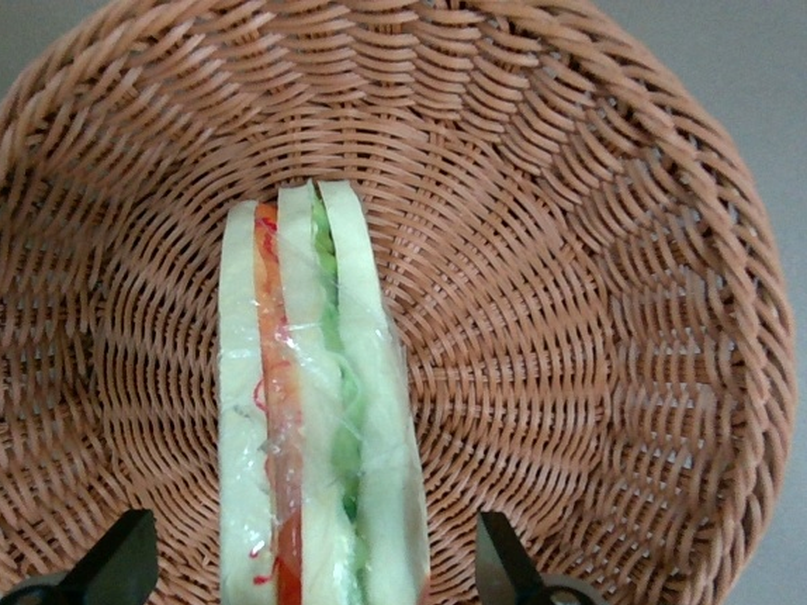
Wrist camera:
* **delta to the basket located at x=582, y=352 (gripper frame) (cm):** right: 10, up: 4, forward: 5
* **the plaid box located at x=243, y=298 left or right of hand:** not in frame
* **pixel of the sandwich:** x=315, y=465
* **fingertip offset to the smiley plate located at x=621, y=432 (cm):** not in view
